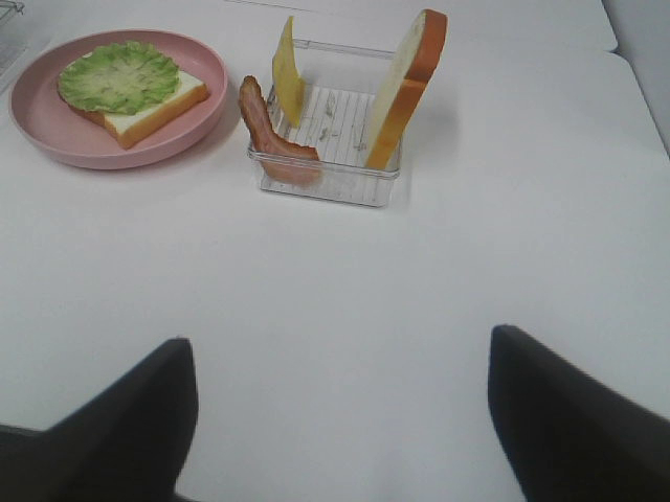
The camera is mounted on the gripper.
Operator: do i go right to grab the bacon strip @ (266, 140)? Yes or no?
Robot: No
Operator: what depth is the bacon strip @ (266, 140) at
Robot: 0.453 metres
